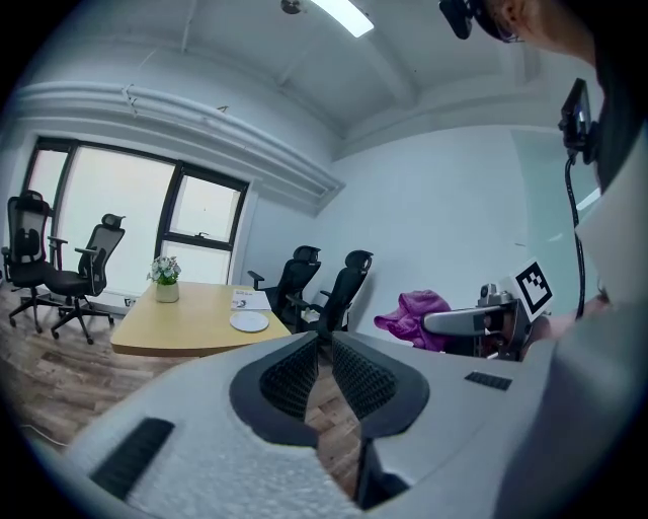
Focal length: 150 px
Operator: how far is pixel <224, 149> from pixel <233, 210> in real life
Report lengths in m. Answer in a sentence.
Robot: Taking depth into account, pixel <233, 210> and pixel <224, 149> are 0.78 metres apart.
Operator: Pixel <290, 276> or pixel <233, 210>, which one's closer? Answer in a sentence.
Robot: Between pixel <290, 276> and pixel <233, 210>, the nearer to the camera turns out to be pixel <290, 276>.
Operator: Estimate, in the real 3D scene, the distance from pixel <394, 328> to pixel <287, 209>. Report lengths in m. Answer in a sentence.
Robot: The vector from pixel <394, 328> to pixel <287, 209> has a length of 2.11 metres.
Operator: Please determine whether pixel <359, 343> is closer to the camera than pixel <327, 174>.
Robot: Yep.
